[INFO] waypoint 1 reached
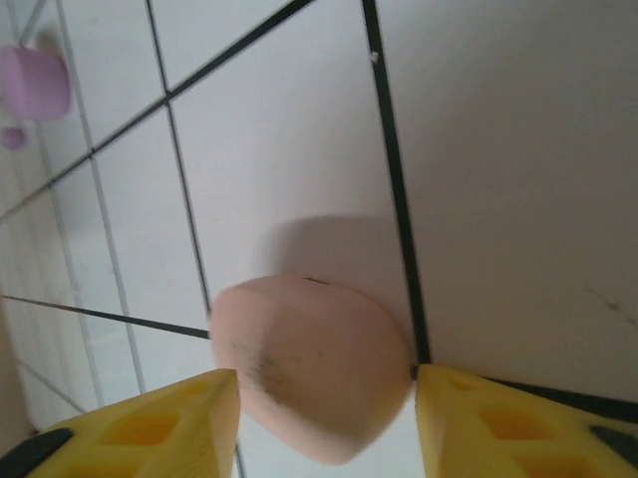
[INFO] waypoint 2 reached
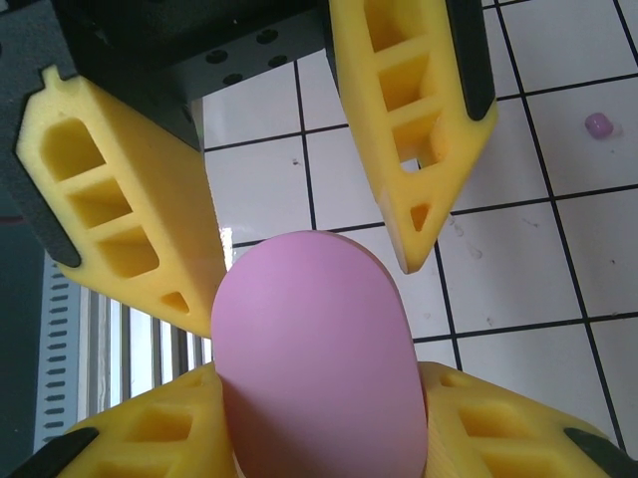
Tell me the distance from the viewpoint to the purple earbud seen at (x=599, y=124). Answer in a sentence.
The distance between the lens and the purple earbud seen at (x=599, y=124) is 0.322 m.
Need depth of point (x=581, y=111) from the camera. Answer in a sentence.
Point (x=581, y=111) appears at a camera distance of 0.338 m.
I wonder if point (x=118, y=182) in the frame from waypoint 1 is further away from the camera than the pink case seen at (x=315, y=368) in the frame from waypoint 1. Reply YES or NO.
YES.
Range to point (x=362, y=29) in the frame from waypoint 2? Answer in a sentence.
Seen from the camera, point (x=362, y=29) in the frame from waypoint 2 lies at a depth of 0.073 m.
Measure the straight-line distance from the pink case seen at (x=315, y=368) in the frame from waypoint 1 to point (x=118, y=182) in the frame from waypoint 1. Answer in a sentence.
distance from the pink case seen at (x=315, y=368) in the frame from waypoint 1 to point (x=118, y=182) in the frame from waypoint 1 is roughly 0.172 m
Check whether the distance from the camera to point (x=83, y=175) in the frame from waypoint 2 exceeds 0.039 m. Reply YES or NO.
YES.
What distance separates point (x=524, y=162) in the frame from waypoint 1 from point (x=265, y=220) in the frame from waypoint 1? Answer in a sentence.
A string stretched from point (x=524, y=162) in the frame from waypoint 1 to point (x=265, y=220) in the frame from waypoint 1 would measure 0.079 m.
